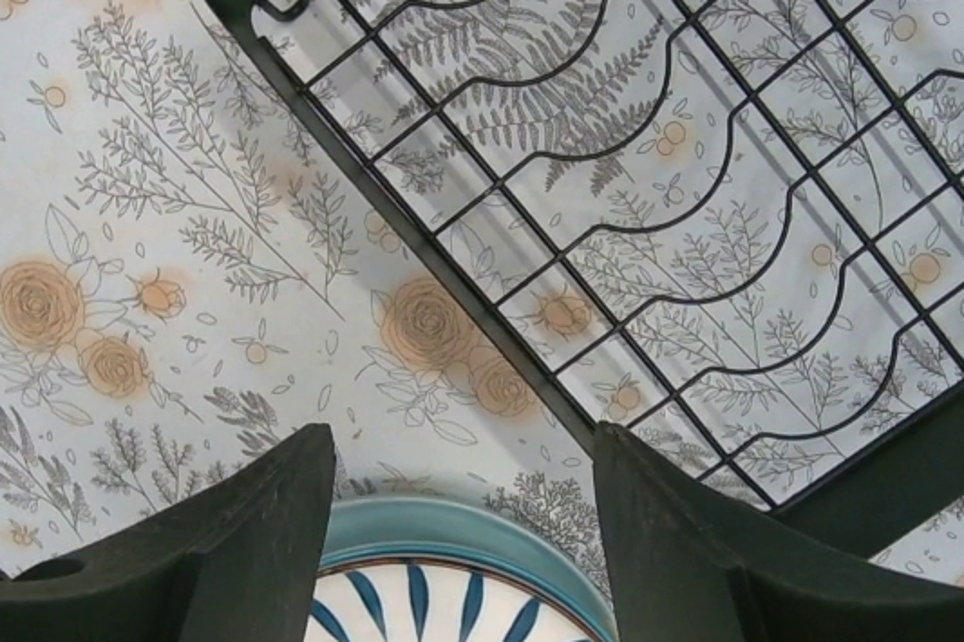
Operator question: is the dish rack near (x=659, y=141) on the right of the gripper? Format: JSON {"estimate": true}
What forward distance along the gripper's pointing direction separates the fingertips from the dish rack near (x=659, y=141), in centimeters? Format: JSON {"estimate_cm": 16.3}
